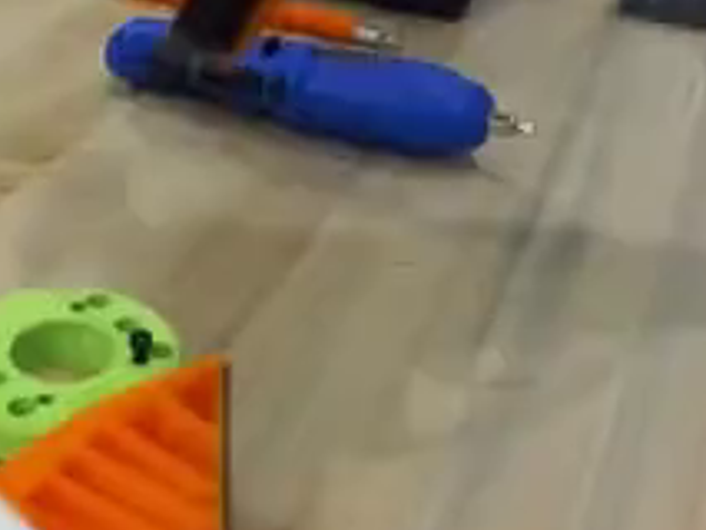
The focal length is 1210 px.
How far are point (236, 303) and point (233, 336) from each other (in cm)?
2.3

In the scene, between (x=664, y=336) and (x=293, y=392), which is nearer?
(x=293, y=392)

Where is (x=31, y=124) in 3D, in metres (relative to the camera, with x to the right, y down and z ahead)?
(-0.165, -0.072, 0.611)

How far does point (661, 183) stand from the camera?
0.642 meters

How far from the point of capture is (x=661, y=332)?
522mm

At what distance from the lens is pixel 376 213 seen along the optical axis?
578 millimetres

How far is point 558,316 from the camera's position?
1.718 ft

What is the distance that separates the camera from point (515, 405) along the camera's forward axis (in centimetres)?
46.6

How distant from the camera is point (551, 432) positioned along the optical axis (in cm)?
45.5

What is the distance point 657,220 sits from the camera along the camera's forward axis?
0.607 m

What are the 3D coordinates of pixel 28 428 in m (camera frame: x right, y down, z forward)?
(-0.108, 0.055, 0.390)

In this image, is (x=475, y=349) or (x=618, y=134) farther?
(x=618, y=134)

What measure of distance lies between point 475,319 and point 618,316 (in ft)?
0.209

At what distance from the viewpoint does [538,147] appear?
2.160ft

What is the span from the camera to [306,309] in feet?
1.651

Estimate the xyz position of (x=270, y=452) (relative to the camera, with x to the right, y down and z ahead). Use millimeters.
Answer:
(-30, 66, 424)

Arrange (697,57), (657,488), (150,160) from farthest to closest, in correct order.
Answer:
(697,57)
(150,160)
(657,488)

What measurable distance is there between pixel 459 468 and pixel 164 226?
18.9cm

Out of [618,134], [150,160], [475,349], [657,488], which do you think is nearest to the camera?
[657,488]

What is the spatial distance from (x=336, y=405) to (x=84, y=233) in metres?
0.154

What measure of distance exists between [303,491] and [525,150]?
299mm

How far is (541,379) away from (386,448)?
8.1 centimetres
